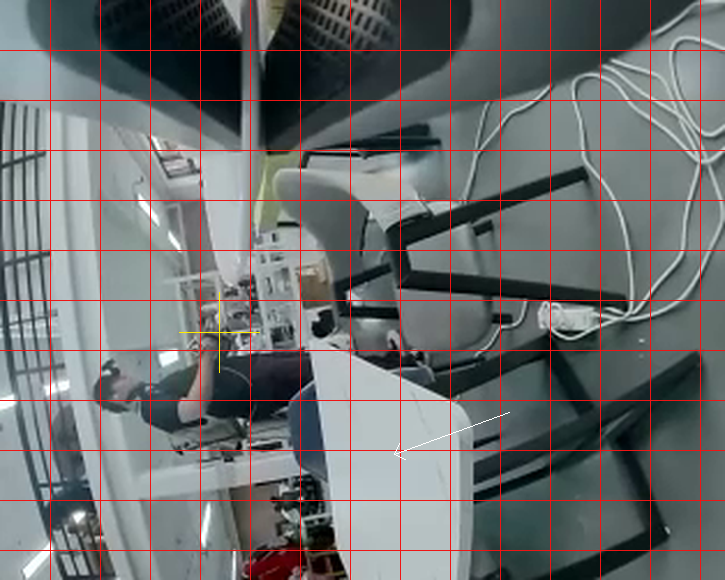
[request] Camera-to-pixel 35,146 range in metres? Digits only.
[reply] 2.89
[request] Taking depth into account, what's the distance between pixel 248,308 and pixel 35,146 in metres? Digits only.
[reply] 3.37
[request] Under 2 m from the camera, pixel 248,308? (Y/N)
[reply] N
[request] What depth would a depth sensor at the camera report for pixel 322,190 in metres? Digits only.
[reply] 0.95
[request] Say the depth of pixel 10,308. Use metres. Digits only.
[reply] 2.65
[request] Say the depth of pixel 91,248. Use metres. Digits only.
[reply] 2.81
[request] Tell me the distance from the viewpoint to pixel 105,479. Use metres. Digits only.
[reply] 2.49
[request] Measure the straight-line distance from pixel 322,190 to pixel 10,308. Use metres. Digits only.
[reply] 4.19
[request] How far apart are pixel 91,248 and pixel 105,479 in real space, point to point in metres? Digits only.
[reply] 2.40
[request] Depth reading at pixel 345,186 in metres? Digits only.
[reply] 0.73
